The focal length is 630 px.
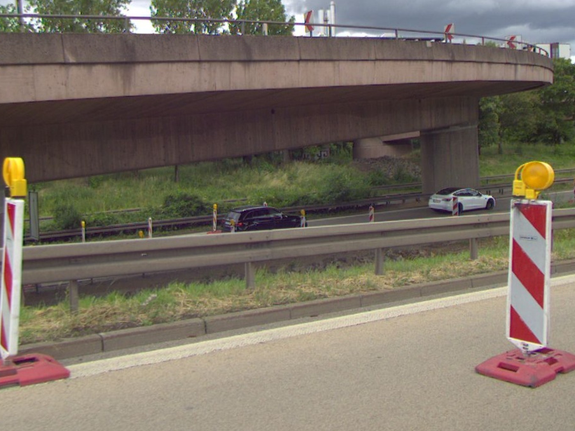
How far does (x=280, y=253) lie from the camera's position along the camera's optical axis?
6.87 metres

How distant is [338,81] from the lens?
16237 mm

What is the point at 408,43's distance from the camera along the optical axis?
18465 mm

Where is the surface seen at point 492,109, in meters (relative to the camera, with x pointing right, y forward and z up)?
(22.37, 70.93, 11.28)

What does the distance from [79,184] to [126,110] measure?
35722mm

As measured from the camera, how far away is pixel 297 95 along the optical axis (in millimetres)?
19026

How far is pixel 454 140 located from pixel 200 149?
30.8m

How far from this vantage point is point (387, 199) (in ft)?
140

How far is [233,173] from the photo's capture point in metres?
58.5

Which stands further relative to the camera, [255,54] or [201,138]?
[201,138]

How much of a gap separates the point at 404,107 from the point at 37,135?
1667 centimetres

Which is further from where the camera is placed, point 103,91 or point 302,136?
point 302,136

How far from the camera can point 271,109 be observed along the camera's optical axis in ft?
66.0

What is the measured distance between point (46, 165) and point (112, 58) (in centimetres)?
457

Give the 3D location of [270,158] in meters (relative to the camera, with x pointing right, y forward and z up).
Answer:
(-1.87, 63.67, 5.57)

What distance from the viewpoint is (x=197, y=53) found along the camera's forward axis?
1293cm

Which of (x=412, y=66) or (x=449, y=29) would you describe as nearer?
(x=412, y=66)

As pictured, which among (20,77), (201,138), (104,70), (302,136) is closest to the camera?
(20,77)

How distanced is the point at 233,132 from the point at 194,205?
16.8 meters

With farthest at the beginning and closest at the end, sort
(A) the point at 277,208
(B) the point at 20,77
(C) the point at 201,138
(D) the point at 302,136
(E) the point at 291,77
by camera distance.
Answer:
(A) the point at 277,208
(D) the point at 302,136
(C) the point at 201,138
(E) the point at 291,77
(B) the point at 20,77

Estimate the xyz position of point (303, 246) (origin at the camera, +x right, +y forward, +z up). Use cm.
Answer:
(16, 707, -33)

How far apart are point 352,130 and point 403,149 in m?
56.9

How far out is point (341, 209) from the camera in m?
39.5
